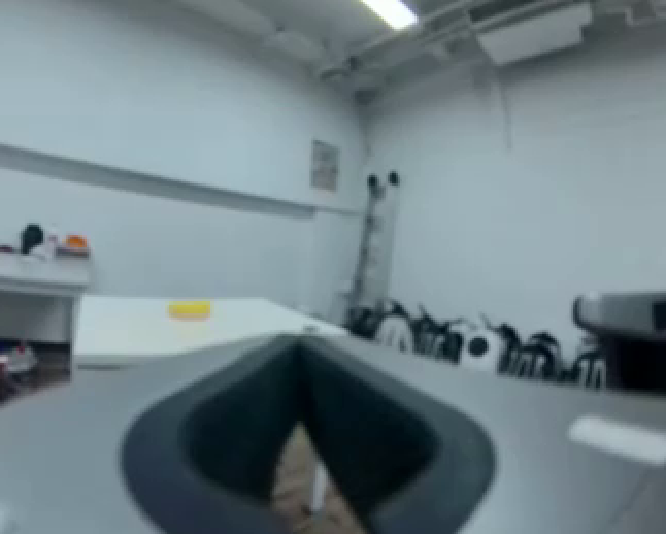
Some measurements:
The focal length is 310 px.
<question>Pixel (279,238) or pixel (190,182), farther from camera? Reply in plain English.</question>
<answer>It would be pixel (279,238).</answer>
<question>From where the camera is, is pixel (13,79) the more distant one compared to pixel (194,143)?</question>
<answer>no</answer>
<question>How far off is pixel (153,211) from whoever took this picture, in metres? Reply in plain English.</question>
<answer>Estimated at 2.26 m.</answer>
